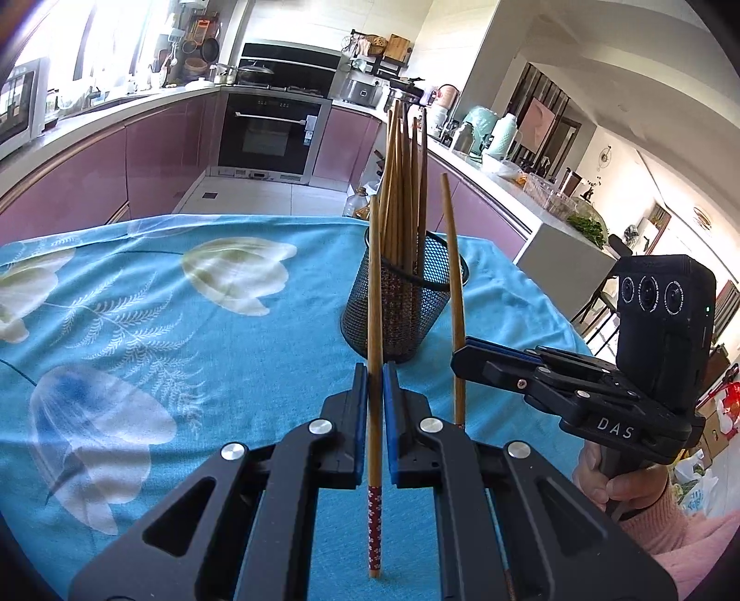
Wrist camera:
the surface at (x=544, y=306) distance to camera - 42.7cm
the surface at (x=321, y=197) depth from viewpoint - 215.0cm
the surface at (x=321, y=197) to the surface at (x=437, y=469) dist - 229.3cm
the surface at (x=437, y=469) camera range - 6.4cm
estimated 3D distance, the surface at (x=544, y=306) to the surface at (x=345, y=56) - 265.6cm
